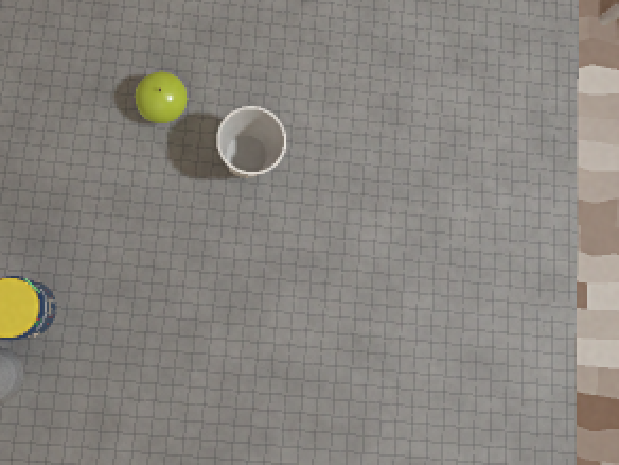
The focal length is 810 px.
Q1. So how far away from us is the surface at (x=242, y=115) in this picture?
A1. 0.961 m

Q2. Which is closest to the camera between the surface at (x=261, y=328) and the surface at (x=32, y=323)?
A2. the surface at (x=32, y=323)

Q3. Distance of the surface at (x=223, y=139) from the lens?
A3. 0.974 m

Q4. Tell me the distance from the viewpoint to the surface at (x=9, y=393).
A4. 0.912 m

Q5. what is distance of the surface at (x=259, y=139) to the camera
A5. 1.027 m

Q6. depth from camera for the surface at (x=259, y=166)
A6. 1.028 m

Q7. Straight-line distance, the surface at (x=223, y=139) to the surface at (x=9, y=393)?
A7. 0.382 m

